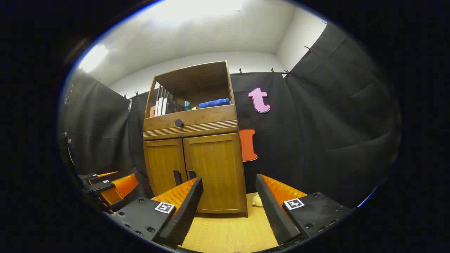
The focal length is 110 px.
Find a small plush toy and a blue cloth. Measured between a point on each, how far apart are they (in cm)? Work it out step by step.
Small plush toy: pixel (257, 202), depth: about 59.3 cm
Blue cloth: pixel (220, 102), depth: about 61.3 cm
Difference in the image plane: about 77.7 cm
Depth difference = 61.3 - 59.3 = 2.0 cm
Distance = sqrt(difference in the image plane^2 + depth difference^2) = sqrt(77.7^2 + 2.0^2) = 77.7 cm
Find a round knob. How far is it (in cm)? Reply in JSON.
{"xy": [178, 123], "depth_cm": 53.3}
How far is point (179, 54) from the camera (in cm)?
185.5
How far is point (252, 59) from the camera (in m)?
1.972
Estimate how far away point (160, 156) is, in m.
0.539
